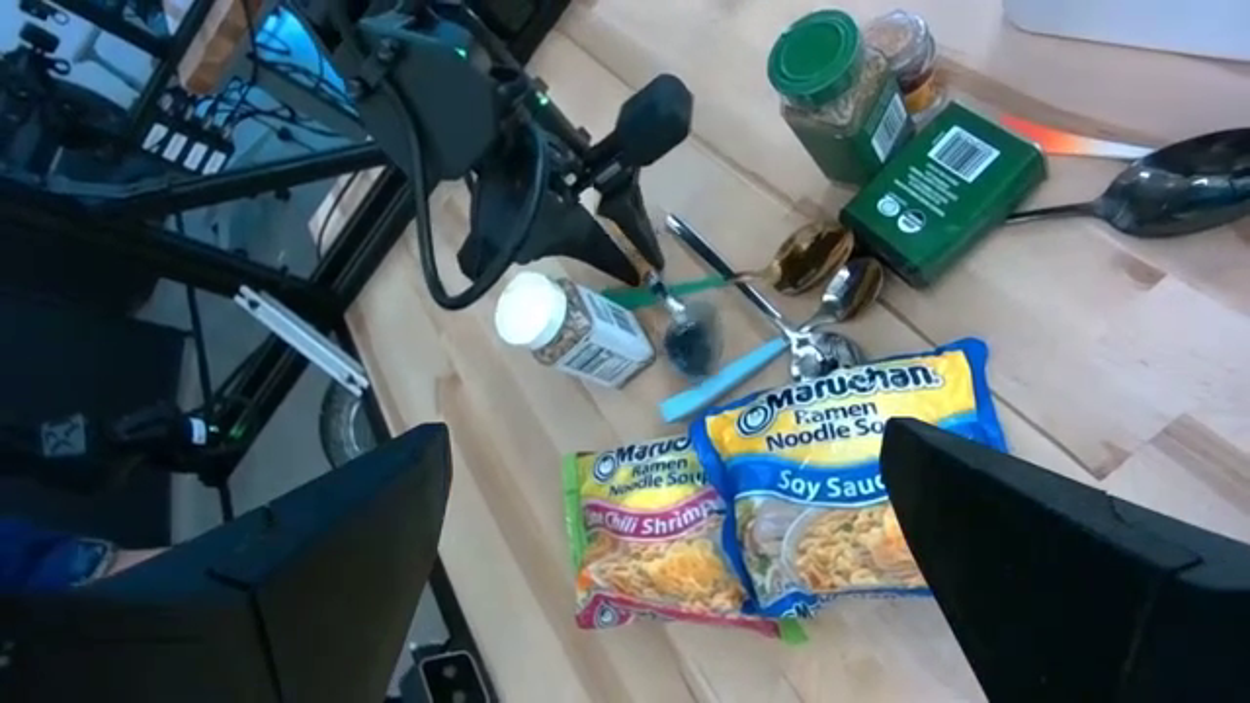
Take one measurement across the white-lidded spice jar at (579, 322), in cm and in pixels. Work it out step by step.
Actual span ≈ 5.2 cm
Edge pixels: (556, 368), (594, 293)
Span in pixels = √((594 − 556)² + (368 − 293)²) = 84 px
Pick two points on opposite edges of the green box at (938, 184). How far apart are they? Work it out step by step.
Actual span ≈ 6.1 cm
Edge pixels: (903, 149), (987, 234)
Span in pixels = √((987 − 903)² + (234 − 149)²) = 120 px
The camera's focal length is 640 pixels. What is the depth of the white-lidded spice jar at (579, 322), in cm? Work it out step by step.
Depth = focal length × actual span / span in pixels = 640 × 5.2 / 84 = 39.6 cm
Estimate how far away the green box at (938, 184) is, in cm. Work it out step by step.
Depth = focal length × actual span / span in pixels = 640 × 6.1 / 120 = 32.5 cm
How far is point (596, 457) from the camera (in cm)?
40.3
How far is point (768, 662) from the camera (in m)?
0.337
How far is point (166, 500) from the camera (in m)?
2.715
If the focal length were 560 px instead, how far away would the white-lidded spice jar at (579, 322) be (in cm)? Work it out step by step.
Depth = focal length × actual span / span in pixels = 560 × 5.2 / 84 = 34.7 cm
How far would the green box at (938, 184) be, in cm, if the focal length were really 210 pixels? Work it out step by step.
Depth = focal length × actual span / span in pixels = 210 × 6.1 / 120 = 10.7 cm
